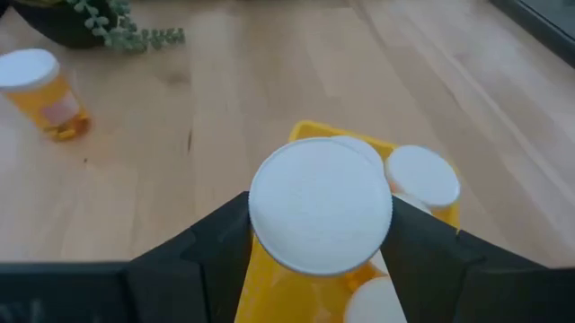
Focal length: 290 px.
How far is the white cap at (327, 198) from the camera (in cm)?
11.2
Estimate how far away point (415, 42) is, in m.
0.392
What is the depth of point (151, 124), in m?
0.276
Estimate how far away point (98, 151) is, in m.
0.254
